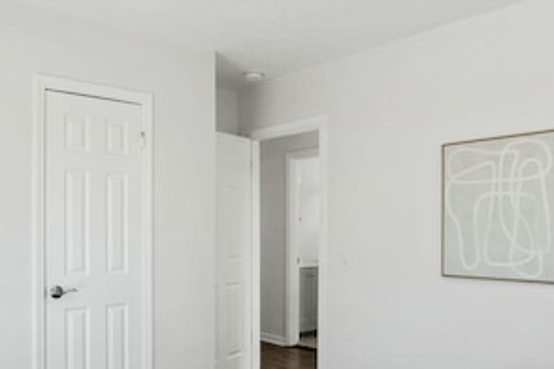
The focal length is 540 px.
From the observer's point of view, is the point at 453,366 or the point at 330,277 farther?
the point at 330,277

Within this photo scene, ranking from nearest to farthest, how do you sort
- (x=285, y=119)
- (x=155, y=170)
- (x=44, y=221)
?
(x=44, y=221) → (x=155, y=170) → (x=285, y=119)

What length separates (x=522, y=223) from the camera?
3012 millimetres

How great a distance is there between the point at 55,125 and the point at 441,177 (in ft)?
7.49

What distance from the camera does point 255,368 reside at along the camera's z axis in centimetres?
460

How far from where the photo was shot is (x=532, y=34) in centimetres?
308

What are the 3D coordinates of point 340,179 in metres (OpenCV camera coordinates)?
(0.44, -0.02, 3.94)

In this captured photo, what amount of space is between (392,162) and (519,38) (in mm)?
984

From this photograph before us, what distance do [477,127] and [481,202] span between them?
0.43 meters

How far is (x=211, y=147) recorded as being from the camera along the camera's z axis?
3.75 m

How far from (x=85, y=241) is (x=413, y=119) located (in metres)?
2.16

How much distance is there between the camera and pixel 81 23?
313 centimetres

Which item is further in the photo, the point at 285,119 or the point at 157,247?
the point at 285,119

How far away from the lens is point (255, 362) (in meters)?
4.61

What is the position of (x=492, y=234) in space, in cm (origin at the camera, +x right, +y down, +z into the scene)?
(118, 29, 311)

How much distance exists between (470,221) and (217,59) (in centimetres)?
205

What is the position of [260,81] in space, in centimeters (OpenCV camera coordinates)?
(-15, -84, 459)

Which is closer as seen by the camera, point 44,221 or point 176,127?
point 44,221

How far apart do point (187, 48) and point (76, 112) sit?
94 cm

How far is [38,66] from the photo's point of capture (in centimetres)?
292

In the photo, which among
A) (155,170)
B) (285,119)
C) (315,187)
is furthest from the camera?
(315,187)

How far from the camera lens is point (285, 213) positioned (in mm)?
5822

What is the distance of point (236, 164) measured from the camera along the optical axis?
14.6 ft
